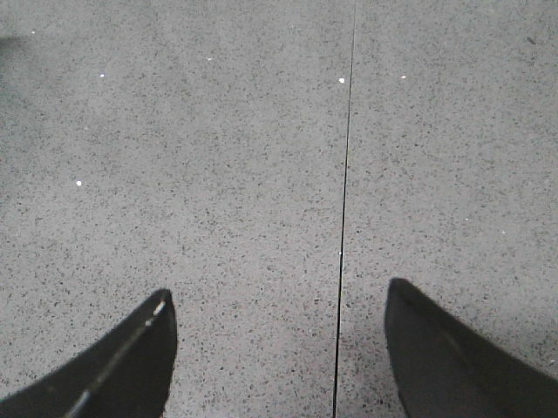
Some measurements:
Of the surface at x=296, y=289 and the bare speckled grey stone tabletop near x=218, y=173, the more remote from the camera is the bare speckled grey stone tabletop near x=218, y=173.
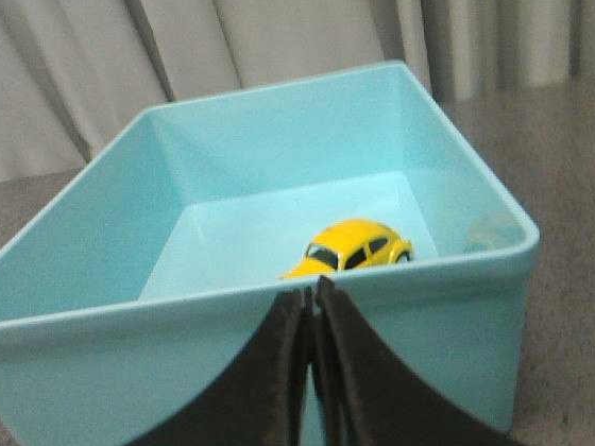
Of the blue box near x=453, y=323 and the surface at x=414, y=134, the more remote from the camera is the surface at x=414, y=134.
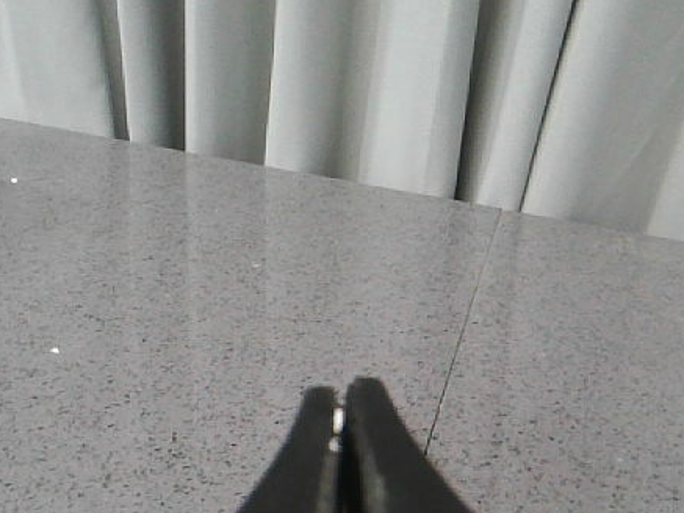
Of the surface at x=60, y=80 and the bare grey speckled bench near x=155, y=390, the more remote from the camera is the surface at x=60, y=80.
